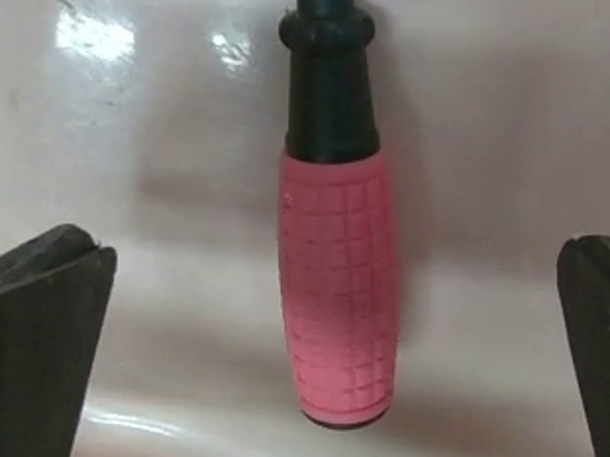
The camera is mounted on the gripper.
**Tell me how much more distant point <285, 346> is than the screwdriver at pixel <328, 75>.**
about 4.0 cm

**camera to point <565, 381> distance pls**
about 17.9 cm

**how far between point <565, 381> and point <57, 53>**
about 12.0 cm

